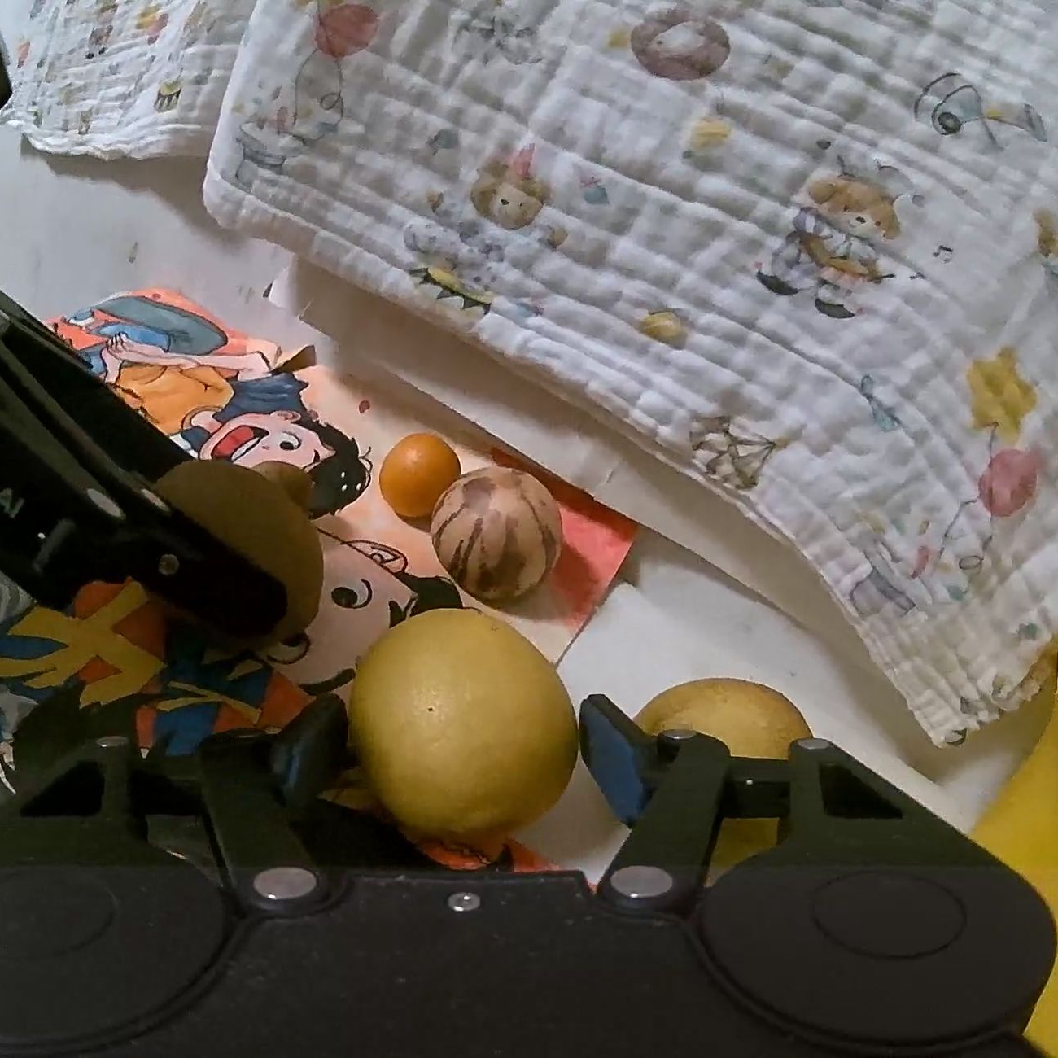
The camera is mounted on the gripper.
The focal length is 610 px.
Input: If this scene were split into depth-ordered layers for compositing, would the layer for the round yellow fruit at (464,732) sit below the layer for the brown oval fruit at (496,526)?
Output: No.
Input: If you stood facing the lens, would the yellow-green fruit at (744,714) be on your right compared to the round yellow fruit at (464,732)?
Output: No.
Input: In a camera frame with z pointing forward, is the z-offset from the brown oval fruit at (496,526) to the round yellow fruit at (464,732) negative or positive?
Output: Negative.
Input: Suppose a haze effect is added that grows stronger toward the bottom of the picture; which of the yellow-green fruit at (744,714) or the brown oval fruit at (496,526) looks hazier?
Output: The yellow-green fruit.
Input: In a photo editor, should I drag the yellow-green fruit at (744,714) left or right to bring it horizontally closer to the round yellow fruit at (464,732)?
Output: Left.
